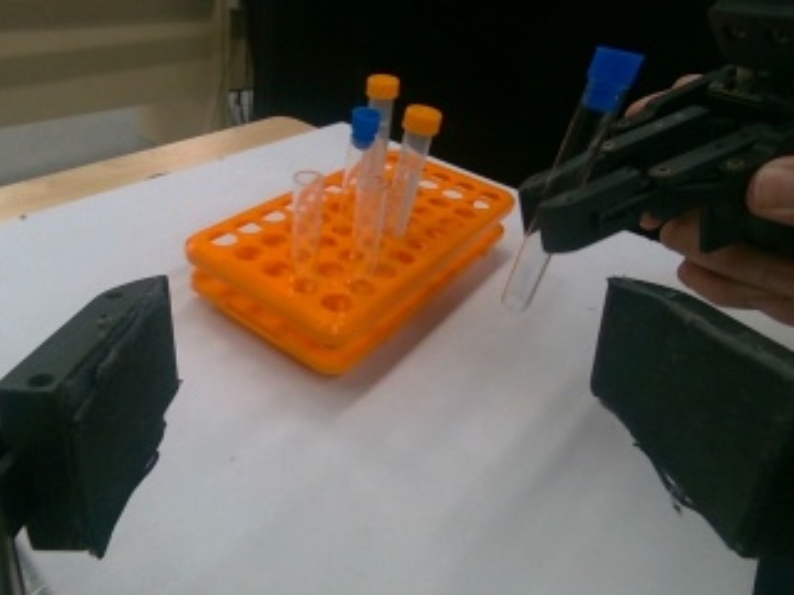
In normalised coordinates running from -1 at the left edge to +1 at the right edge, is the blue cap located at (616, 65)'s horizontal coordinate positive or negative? positive
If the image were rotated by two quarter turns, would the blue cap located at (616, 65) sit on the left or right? left
